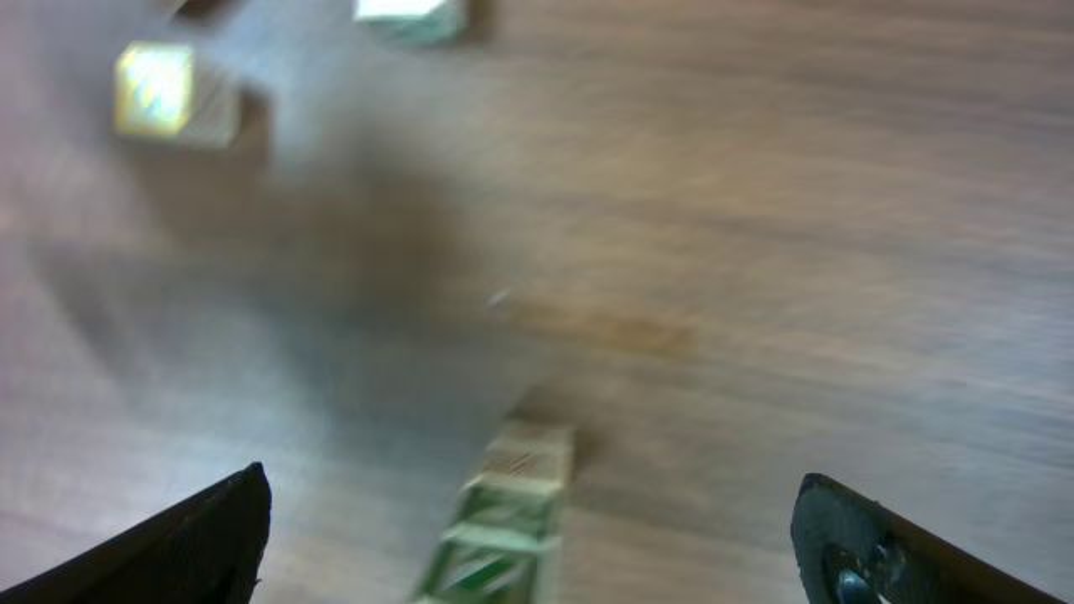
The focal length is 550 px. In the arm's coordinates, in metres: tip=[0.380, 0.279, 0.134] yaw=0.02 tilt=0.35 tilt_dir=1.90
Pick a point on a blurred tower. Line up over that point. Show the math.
Blurred tower: pixel (505, 520)
Spot straight below the gripper: (570, 351)
Offset right in the picture ~ -0.016 m
Offset up in the picture ~ -0.037 m
Picture right, in the arm's axes = (cos(yaw), sin(yaw)) = (cos(0.02), sin(0.02)) = (1.000, 0.020)
Picture up, in the arm's axes = (-sin(yaw), cos(yaw)) = (-0.020, 1.000)
Move = offset right * picture right + offset up * picture up = -0.016 * (1.000, 0.020) + (-0.037) * (-0.020, 1.000) = (-0.015, -0.037) m
New position = tip + move = (0.380, 0.279) + (-0.015, -0.037) = (0.365, 0.242) m
Distance to move = sqrt((-0.015)**2 + (-0.037)**2) = 0.040 m
Lined up before the move (within 0.02 m)? 0.040 >= 0.02, so no
